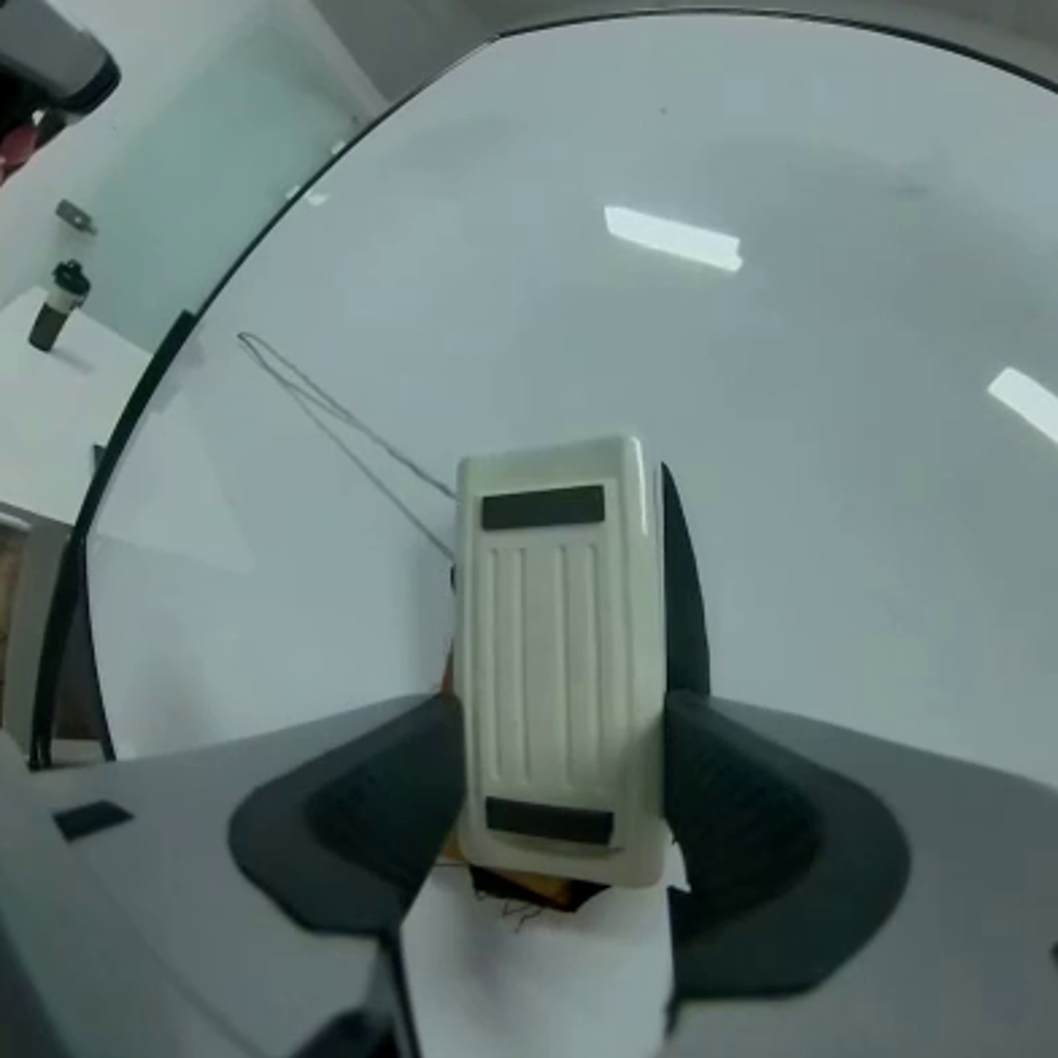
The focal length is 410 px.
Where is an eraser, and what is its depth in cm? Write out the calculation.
Location: (560, 638)
Opposite edges: (454, 661), (665, 661)
Size in pixels = 665 - 454 = 211 px
Actual size ≈ 5.1 cm
Distance = focal length * actual size / size in pixels = 410 * 5.1 / 211 = 9.9 cm
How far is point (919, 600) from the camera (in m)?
0.09
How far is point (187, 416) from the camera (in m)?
0.28
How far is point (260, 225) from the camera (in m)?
1.50
